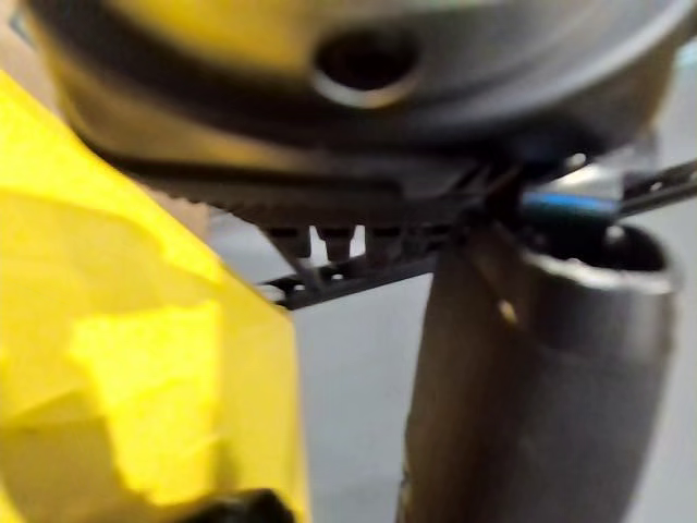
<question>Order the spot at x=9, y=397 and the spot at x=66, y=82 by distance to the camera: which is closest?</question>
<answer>the spot at x=66, y=82</answer>
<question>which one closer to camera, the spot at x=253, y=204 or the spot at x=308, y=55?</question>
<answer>the spot at x=308, y=55</answer>
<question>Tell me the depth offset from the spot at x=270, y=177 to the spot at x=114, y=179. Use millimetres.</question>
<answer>164 millimeters</answer>
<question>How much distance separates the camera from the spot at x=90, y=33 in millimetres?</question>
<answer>39 millimeters</answer>
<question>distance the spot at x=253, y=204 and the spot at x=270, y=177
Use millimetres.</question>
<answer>12 millimeters</answer>
